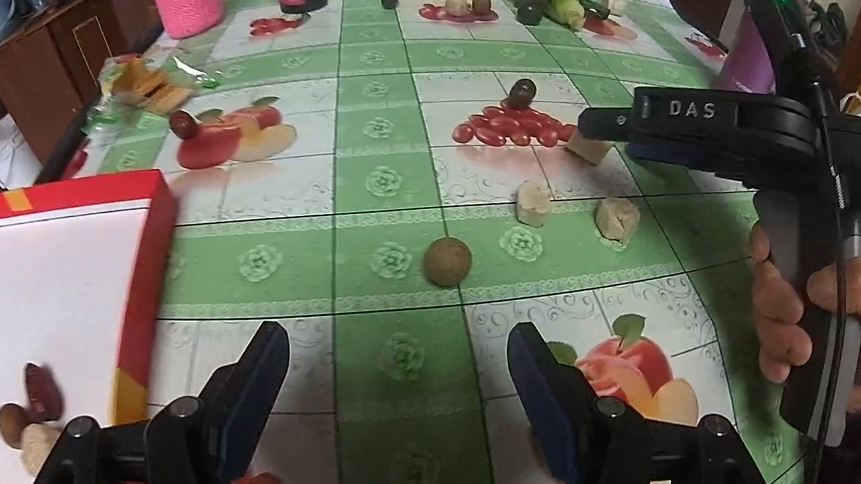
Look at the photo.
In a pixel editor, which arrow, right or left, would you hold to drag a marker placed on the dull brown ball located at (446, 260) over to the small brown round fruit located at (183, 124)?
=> Left
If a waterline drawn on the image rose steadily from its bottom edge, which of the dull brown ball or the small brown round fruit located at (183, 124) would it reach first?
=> The dull brown ball
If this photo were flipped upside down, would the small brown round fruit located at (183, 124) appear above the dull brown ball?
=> No
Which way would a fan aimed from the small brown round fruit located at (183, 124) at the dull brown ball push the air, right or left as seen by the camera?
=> Right
